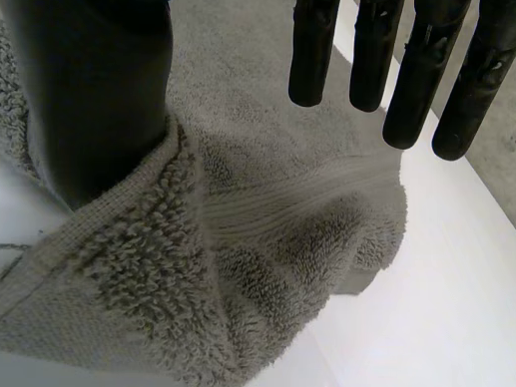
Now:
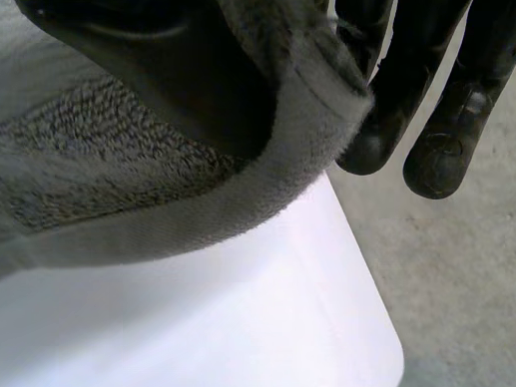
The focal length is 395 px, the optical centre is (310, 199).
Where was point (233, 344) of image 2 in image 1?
out of view
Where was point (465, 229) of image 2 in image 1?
out of view
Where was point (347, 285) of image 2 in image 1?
out of view
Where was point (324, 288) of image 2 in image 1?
out of view
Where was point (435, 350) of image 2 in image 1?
out of view
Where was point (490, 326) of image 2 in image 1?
out of view
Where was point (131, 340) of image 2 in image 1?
out of view
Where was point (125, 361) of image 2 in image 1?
out of view
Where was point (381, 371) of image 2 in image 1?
out of view
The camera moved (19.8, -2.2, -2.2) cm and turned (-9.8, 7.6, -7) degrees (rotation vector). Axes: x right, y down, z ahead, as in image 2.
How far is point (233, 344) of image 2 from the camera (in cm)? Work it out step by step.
Match in image 1: out of view, so can't triangulate
Estimated depth ≈ 39.4 cm
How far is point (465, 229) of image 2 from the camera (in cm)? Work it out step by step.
Match in image 1: out of view, so can't triangulate
Estimated depth ≈ 60.2 cm
